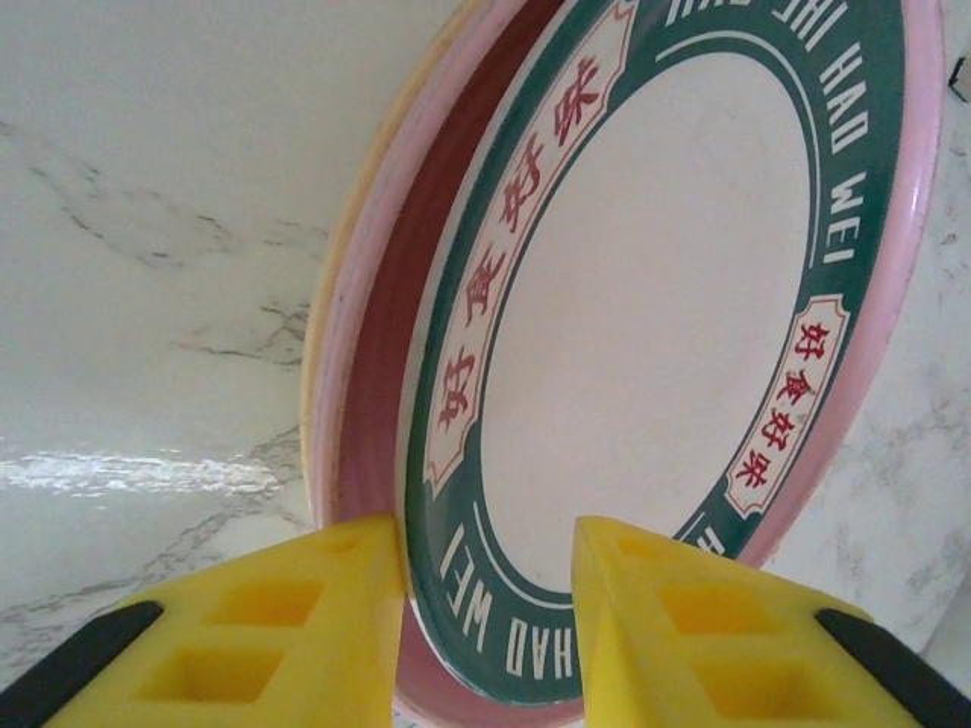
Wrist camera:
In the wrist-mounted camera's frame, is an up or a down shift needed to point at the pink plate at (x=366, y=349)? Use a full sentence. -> In the camera picture, the jaws need to travel toward the pink plate at (x=366, y=349) by going up.
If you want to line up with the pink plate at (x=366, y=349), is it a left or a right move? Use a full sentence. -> To grasp the pink plate at (x=366, y=349), the jaws have to slide left.
